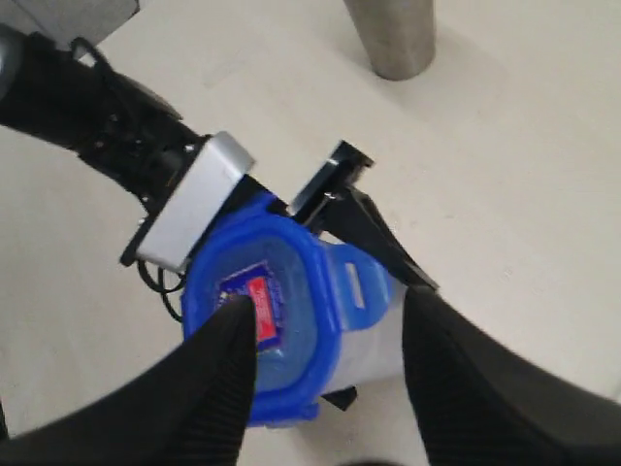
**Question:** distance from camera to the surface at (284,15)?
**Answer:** 53.1 cm

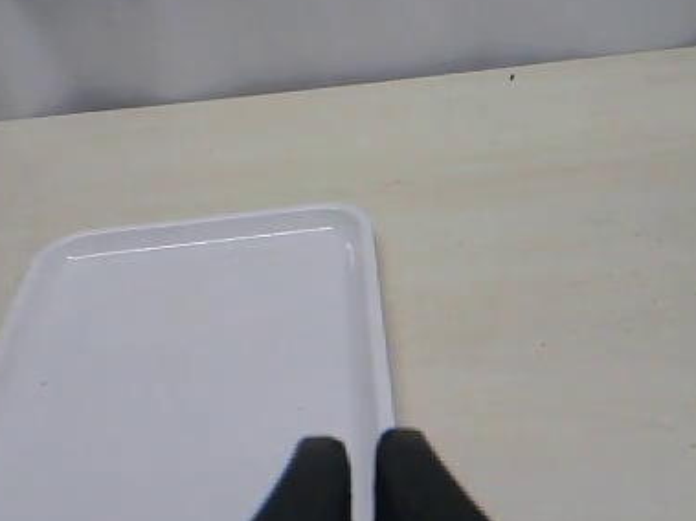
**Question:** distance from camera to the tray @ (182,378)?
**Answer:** 41.5 cm

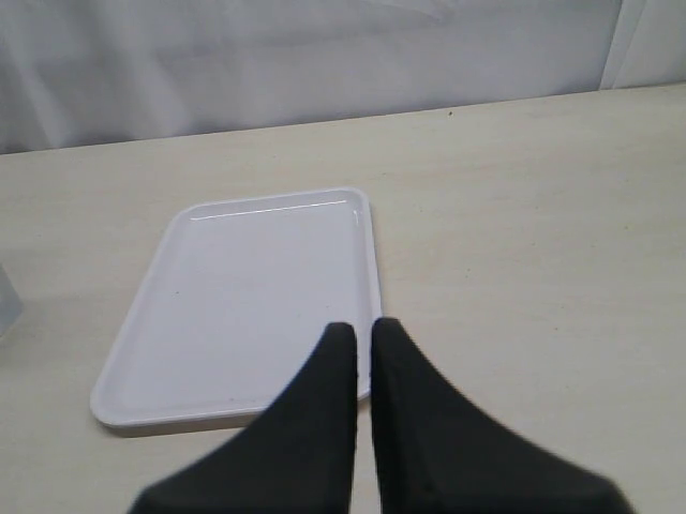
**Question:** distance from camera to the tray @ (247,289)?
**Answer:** 42.0 cm

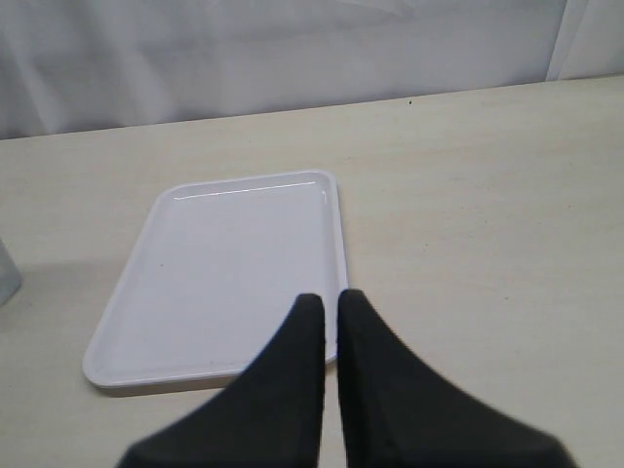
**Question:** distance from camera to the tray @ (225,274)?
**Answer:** 40.6 cm

